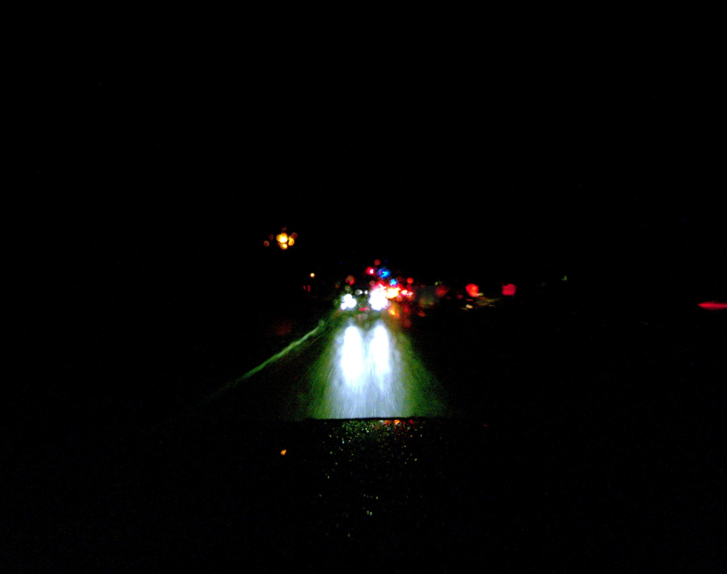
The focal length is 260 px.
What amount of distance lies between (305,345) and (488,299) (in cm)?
884

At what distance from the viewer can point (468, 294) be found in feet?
42.4

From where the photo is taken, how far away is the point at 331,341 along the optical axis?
8207mm

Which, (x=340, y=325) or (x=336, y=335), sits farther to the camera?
(x=340, y=325)

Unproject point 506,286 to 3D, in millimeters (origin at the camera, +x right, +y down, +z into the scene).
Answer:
(6557, -152, 11845)

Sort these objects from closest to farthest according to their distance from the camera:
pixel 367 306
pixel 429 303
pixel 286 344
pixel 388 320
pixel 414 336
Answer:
pixel 286 344 < pixel 414 336 < pixel 388 320 < pixel 367 306 < pixel 429 303

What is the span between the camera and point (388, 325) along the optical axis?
11.2 meters

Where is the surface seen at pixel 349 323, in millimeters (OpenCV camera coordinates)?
(-708, 1598, 12017)

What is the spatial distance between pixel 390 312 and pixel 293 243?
34.2ft

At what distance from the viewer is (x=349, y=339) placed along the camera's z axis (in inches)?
335

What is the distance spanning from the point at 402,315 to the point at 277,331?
25.0 ft

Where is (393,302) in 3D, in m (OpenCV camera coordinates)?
(3.02, 1.34, 26.56)

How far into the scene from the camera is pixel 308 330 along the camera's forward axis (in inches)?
378

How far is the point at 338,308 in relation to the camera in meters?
19.5

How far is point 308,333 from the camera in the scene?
894 cm

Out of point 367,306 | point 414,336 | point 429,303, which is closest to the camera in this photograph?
point 414,336

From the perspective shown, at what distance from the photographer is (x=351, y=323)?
39.8 feet

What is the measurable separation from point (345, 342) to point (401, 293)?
19241 millimetres

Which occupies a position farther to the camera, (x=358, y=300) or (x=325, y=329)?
(x=358, y=300)

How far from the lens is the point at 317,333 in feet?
31.2

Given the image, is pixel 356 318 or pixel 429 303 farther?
pixel 429 303

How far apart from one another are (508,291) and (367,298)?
723 cm

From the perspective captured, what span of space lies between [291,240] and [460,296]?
48.0 feet
